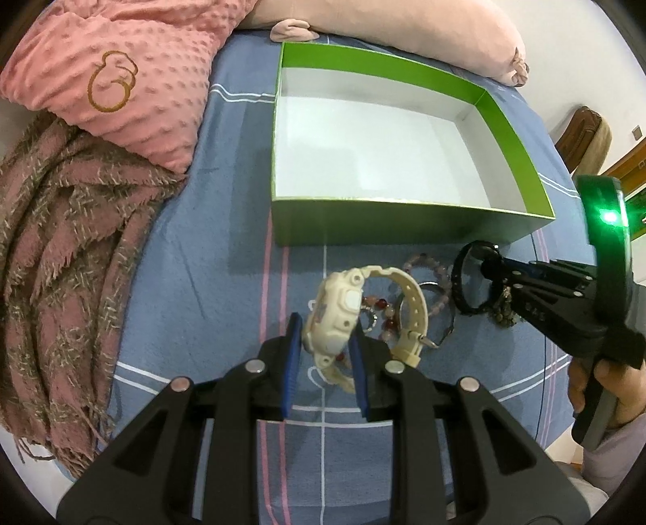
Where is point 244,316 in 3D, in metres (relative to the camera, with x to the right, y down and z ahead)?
(-0.057, 0.044, 0.173)

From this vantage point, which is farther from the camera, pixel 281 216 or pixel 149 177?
pixel 149 177

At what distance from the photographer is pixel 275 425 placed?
0.15 metres

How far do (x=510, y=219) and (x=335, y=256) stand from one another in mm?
158

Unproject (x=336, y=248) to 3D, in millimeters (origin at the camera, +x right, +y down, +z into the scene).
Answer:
(11, -7, 200)

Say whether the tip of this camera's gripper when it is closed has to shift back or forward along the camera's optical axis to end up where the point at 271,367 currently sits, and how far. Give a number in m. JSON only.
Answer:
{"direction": "back", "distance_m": 0.052}

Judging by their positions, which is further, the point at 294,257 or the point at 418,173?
the point at 418,173

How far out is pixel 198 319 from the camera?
0.544 feet

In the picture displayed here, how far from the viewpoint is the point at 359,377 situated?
79 millimetres

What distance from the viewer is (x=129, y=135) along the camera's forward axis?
13.1 centimetres

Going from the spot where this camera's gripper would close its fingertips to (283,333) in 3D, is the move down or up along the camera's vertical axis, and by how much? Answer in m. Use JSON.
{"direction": "down", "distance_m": 0.021}

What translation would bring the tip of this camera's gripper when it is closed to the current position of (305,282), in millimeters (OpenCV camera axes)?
(-13, -15, 57)

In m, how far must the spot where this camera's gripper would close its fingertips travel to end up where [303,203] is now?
0.07

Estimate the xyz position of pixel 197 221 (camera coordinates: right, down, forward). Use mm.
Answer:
(-105, -30, 188)

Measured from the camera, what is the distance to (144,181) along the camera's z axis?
0.16 m

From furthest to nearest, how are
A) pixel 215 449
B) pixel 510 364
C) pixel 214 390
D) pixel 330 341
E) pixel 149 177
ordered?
pixel 510 364 → pixel 149 177 → pixel 330 341 → pixel 214 390 → pixel 215 449

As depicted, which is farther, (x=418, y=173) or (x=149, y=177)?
(x=418, y=173)

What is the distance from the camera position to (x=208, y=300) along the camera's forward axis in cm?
17.1

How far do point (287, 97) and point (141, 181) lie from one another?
0.19 metres

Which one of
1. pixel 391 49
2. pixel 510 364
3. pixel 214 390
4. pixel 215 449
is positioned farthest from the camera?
pixel 391 49

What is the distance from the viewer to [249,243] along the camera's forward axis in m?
0.19

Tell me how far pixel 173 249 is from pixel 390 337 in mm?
188

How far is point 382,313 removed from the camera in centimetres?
18.9

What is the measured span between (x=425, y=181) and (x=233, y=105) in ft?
0.76

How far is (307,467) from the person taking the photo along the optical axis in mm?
141

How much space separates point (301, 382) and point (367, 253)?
0.375 ft

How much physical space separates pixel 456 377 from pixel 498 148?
27.3 centimetres
